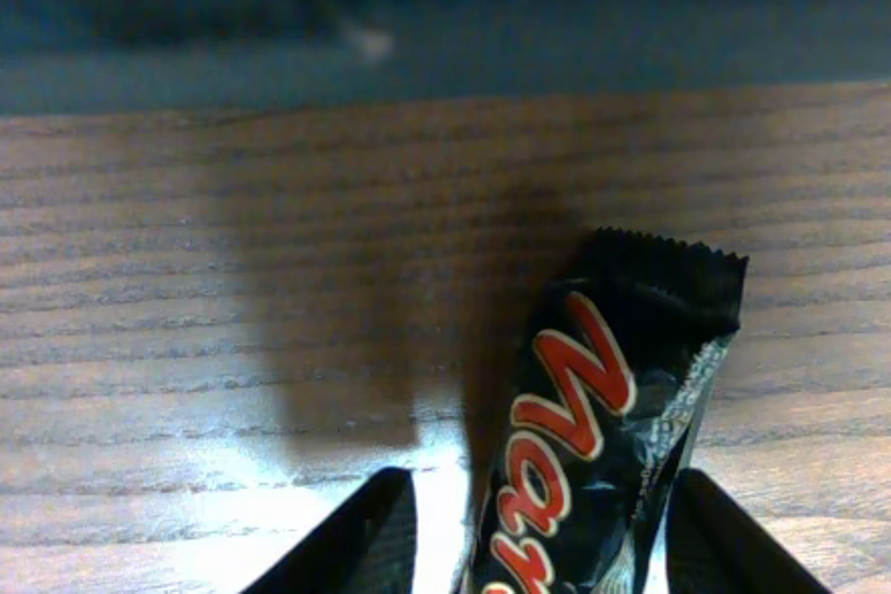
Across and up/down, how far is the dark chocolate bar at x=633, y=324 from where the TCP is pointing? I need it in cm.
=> Right 1 centimetre, up 3 centimetres.
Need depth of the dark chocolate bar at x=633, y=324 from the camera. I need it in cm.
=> 8 centimetres.
